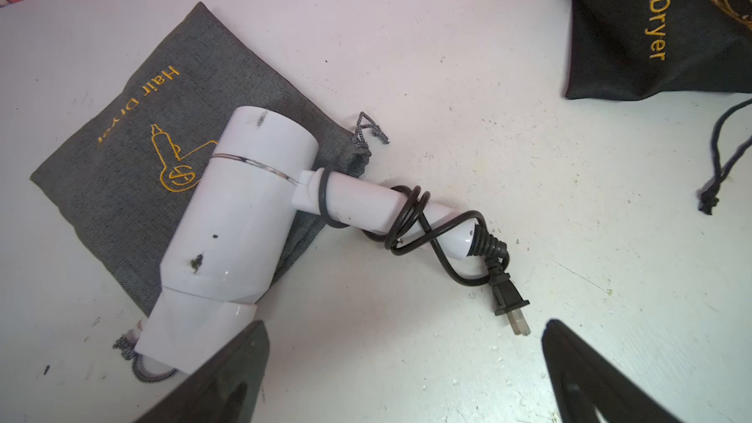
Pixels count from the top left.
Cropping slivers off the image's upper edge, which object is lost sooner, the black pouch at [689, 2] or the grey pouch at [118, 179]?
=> The black pouch
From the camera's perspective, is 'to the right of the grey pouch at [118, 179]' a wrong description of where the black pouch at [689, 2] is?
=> No
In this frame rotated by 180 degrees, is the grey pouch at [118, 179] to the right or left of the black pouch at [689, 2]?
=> Right
